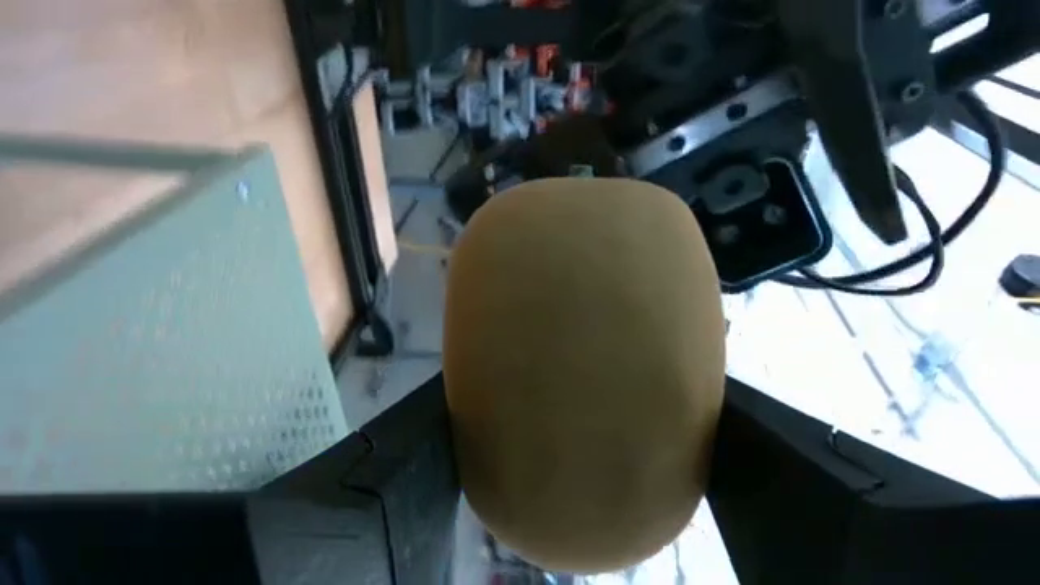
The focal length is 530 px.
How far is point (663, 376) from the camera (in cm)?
7.8
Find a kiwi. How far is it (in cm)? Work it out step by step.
Pixel: (584, 366)
Edges: (444, 375), (723, 375)
Size in pixels = 723 - 444 = 279 px
True size ≈ 4.5 cm
Depth = focal length * true size / size in pixels = 530 * 4.5 / 279 = 8.5 cm
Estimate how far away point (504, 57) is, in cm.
205.1
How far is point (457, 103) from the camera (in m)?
2.140
